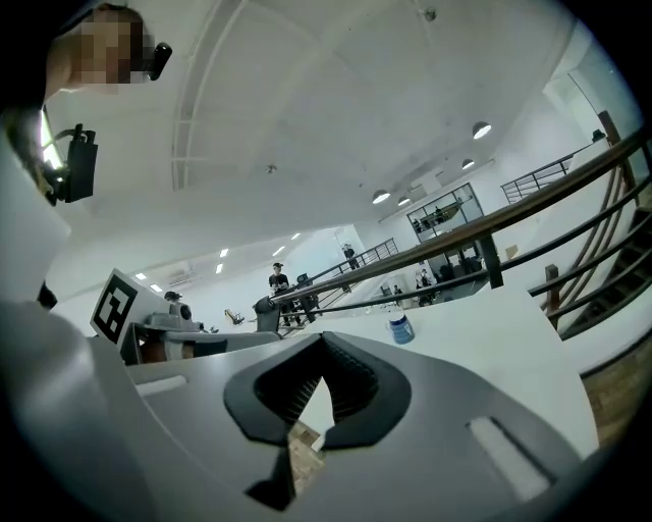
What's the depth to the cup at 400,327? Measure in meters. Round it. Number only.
0.5
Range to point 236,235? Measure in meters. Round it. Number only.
2.6
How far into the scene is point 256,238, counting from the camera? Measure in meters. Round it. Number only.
2.9
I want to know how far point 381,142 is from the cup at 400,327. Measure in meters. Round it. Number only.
4.4
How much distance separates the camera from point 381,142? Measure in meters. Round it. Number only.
3.3
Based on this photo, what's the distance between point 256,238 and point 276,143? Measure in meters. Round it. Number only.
1.8
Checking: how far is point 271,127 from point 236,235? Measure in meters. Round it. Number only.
2.0
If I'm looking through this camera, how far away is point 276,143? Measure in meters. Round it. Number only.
2.4
